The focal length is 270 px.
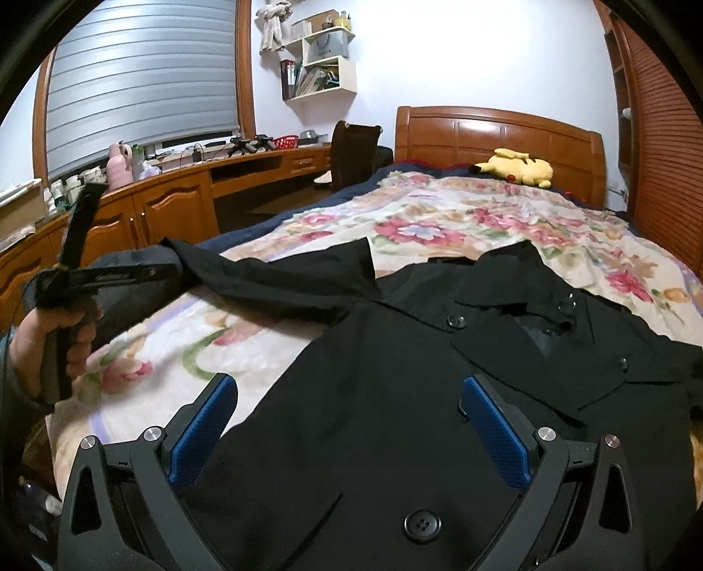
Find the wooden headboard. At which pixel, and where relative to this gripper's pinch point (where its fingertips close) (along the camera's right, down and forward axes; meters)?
[497,132], offset (0.858, -1.028, 1.076)

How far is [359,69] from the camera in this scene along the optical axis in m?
1.44

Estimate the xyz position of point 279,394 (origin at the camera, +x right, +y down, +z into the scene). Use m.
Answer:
(-0.059, 0.076, 0.215)

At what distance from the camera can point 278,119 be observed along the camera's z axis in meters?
1.66

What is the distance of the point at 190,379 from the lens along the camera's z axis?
0.24 meters

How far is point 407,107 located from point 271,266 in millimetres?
1707

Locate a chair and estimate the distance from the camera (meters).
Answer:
(352, 149), 1.191 meters

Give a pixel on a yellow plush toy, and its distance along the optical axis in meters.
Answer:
(519, 167), 1.095 meters

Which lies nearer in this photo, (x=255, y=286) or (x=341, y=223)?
(x=255, y=286)

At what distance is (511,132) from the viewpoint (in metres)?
1.16

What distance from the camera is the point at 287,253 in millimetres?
526

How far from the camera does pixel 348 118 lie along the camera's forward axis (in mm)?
1704

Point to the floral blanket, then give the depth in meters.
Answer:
[440, 229], 0.623 meters

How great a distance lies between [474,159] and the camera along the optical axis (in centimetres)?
133.2

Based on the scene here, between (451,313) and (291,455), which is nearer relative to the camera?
(291,455)

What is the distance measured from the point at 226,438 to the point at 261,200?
4.760ft

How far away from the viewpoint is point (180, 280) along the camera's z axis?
0.43 m

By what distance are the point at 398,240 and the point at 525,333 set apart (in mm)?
347

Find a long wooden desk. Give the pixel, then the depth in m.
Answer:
(176, 193), 0.906 m

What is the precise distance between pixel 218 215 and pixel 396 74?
1.48 meters

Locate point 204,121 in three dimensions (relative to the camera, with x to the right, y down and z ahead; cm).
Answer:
(-90.0, -112.0, 124.2)

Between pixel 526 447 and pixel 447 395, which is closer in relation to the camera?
pixel 526 447

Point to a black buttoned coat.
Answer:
(396, 365)
